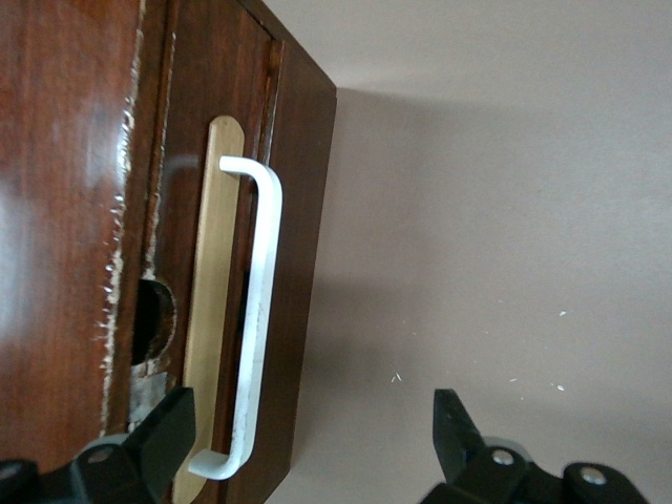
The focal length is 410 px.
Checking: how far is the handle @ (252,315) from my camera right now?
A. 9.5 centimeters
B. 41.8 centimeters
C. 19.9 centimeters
C. 19.9 centimeters
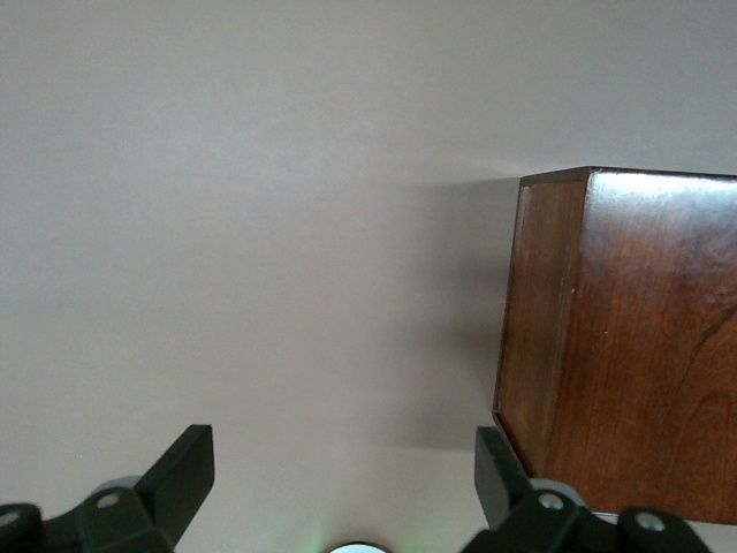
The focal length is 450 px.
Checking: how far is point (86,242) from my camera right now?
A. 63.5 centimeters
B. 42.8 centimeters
A. 63.5 centimeters
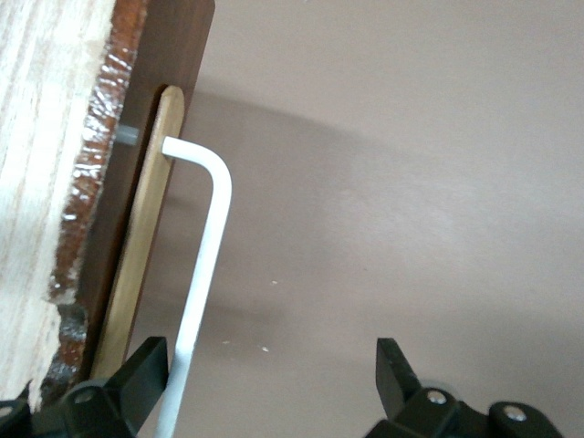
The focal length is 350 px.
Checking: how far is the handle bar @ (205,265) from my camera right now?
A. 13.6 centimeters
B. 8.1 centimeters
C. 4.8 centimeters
A. 13.6 centimeters
